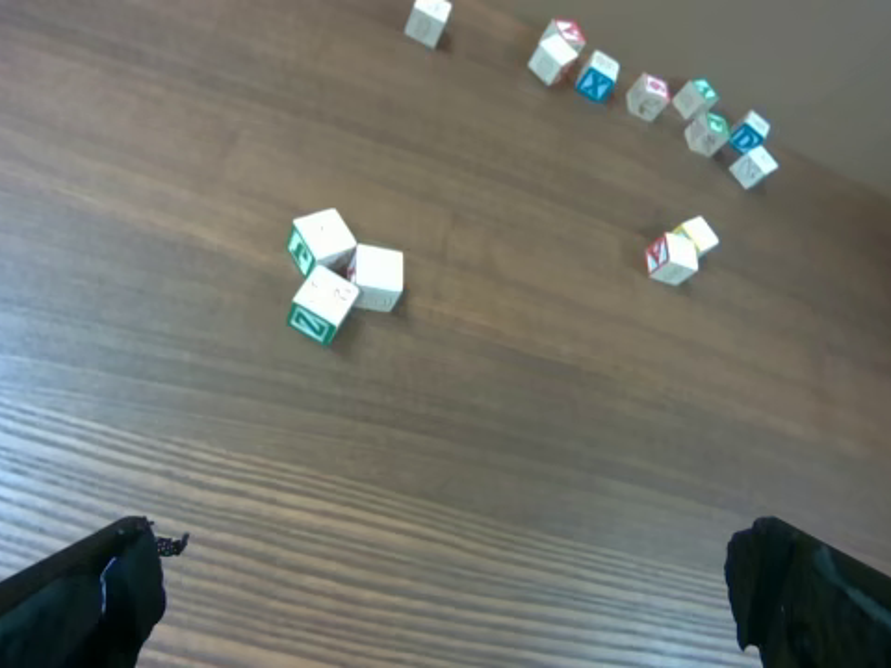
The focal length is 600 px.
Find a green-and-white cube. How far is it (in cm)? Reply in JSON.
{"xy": [697, 99], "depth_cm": 63.3}
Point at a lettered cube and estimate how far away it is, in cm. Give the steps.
Pixel: (377, 262)
Endpoints: (374, 247), (374, 308)
Apparent span = 308 - 247 = 61 px
Physical span: about 3.9 cm
Distance = focal length * physical span / apparent span = 600 * 3.9 / 61 = 38.4 cm
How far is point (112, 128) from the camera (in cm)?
37.8
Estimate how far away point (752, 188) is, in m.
0.65
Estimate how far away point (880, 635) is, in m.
0.07
